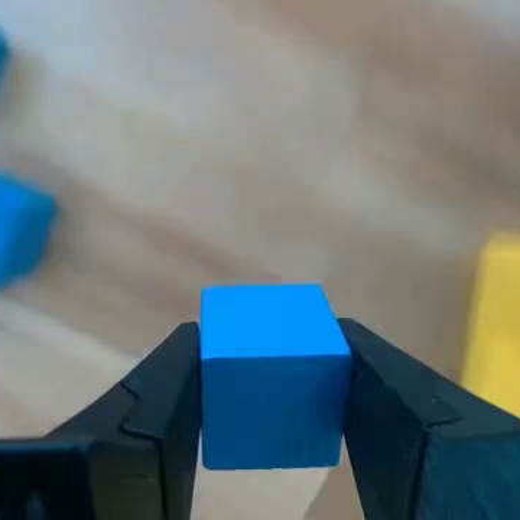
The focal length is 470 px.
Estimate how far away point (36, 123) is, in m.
0.175
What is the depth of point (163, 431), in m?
0.065
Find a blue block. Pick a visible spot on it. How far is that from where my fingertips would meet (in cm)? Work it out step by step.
Where the fingertips would meet: pixel (267, 341), depth ≈ 10.9 cm
Blue block: pixel (275, 351), depth ≈ 9.0 cm
Ahead = object depth - fingertip depth = 9.0 - 10.9 = -1.9 cm
Right of the fingertips ≈ 0.0 cm
Down from the fingertips ≈ -0.1 cm
Total distance = sqrt(ahead^2 + right^2 + down^2) = sqrt((-1.9)^2 + 0.0^2 + (-0.1)^2) = 1.9 cm
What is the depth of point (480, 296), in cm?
17.3
